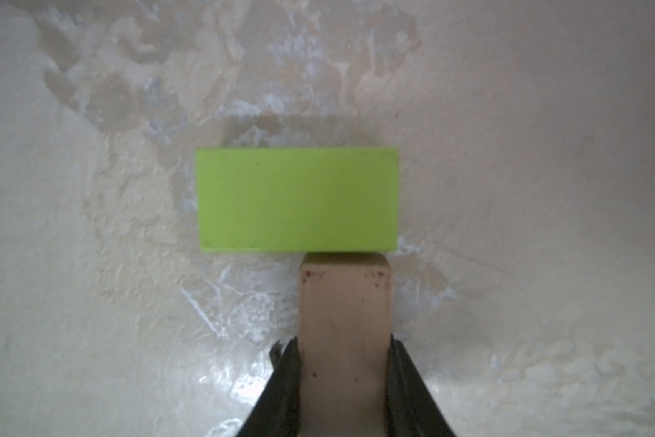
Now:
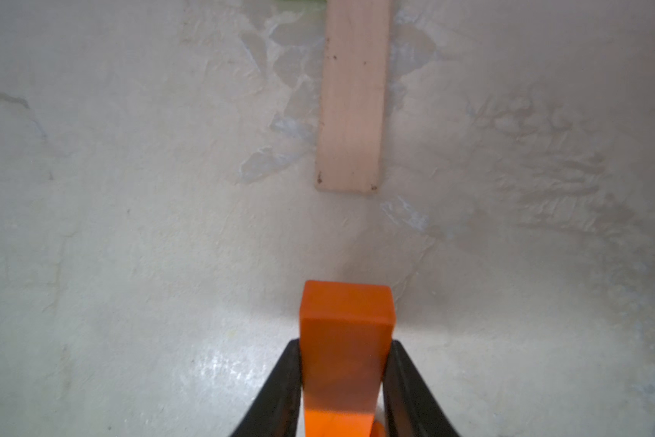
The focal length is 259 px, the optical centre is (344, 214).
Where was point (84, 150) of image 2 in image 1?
out of view
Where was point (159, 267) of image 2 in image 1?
out of view
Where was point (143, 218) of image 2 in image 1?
out of view
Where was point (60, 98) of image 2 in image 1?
out of view
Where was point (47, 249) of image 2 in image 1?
out of view
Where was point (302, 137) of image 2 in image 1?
hidden
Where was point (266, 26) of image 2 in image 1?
[214, 268]
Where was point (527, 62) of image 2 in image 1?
[570, 295]
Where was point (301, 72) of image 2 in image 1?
[267, 326]
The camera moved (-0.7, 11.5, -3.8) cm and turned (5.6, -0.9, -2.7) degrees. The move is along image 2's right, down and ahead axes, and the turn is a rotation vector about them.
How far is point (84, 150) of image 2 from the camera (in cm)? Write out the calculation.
In image 1: out of view, so can't triangulate
Estimated depth: about 13.2 cm
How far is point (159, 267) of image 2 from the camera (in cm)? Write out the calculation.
In image 1: out of view, so can't triangulate
Estimated depth: about 13.3 cm
